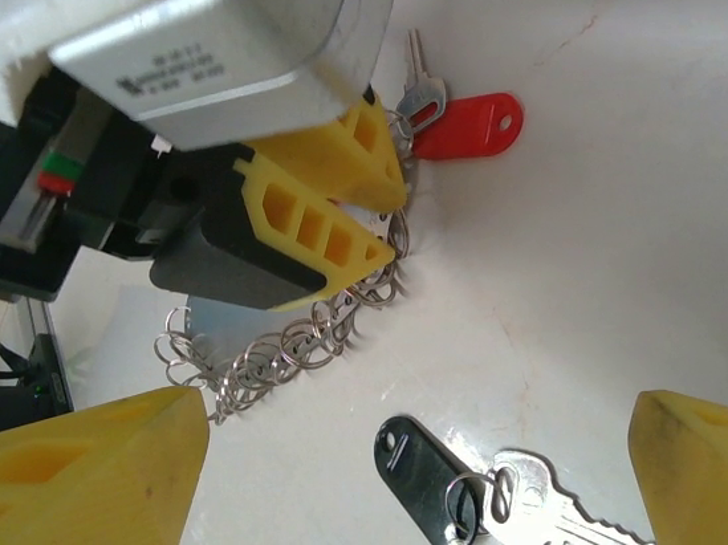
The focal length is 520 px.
[request] Does the red tag at [480, 126] lie within pixel columns width / 2 to width?
[reply] yes
[request] In top-left-origin pixel coordinates, would checking whether the y of the red tag at [480, 126] is below the y of the black tag at [418, 468] numerically return true?
[reply] yes
